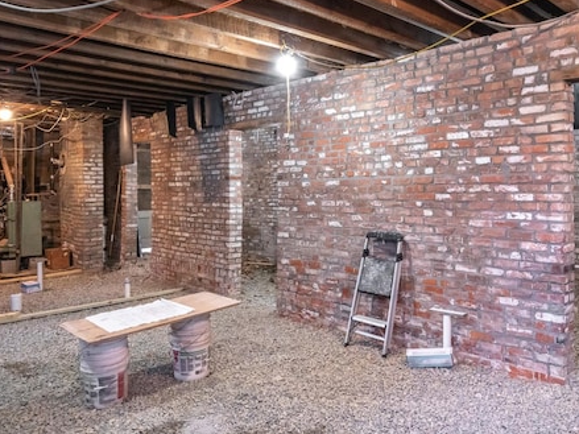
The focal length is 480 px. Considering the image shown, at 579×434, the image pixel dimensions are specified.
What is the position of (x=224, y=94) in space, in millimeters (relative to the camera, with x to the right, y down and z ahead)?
(-808, -1554, 6051)

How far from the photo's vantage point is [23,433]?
2.96m

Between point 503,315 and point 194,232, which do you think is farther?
point 194,232

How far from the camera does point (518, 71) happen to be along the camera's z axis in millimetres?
3353

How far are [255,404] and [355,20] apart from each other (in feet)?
8.99

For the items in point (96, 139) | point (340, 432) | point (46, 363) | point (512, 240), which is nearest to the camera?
point (340, 432)

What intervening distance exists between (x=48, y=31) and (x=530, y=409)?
14.4ft

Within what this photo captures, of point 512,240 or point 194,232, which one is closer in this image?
point 512,240

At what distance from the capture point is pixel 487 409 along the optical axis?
9.96 feet

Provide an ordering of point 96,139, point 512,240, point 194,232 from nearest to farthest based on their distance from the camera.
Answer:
1. point 512,240
2. point 194,232
3. point 96,139

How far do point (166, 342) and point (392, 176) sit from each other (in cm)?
256

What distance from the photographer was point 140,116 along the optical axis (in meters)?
7.60

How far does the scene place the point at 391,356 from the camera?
159 inches

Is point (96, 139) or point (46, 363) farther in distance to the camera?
point (96, 139)

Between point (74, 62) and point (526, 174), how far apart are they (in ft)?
13.6

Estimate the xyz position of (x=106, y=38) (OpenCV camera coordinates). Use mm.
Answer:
(-1419, -1389, 3767)

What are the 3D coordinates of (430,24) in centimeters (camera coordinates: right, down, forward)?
(101, -137, 329)

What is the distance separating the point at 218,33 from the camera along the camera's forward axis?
4.04m

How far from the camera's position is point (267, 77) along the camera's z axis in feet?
17.0

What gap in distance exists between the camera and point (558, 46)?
10.4 feet

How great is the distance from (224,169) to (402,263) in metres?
2.83

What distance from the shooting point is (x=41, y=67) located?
480 cm

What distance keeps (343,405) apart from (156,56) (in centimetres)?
344
